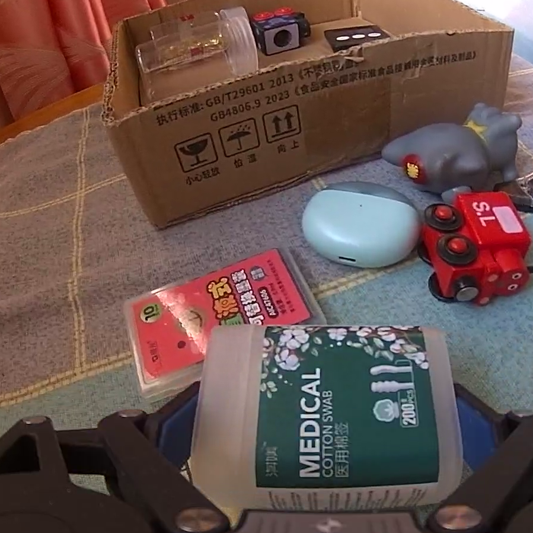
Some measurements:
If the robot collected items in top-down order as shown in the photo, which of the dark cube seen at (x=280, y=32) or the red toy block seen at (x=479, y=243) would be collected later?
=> The red toy block.
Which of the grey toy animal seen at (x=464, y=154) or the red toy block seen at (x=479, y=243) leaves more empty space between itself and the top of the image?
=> The red toy block.
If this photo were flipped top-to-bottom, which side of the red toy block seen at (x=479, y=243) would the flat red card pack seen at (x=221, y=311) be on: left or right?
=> Left.
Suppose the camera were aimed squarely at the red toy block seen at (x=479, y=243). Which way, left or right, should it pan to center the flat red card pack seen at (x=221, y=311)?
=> Left.
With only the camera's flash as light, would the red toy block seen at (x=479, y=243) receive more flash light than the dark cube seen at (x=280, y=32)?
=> Yes.
